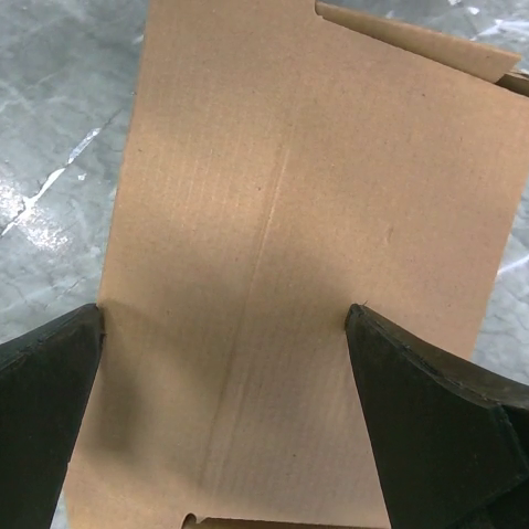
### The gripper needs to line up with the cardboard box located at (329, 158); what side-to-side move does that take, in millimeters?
34 mm right

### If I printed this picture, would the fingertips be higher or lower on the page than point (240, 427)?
higher

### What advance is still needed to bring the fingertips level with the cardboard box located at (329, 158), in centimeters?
roughly 3.3 cm

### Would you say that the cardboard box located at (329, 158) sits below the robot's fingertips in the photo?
no

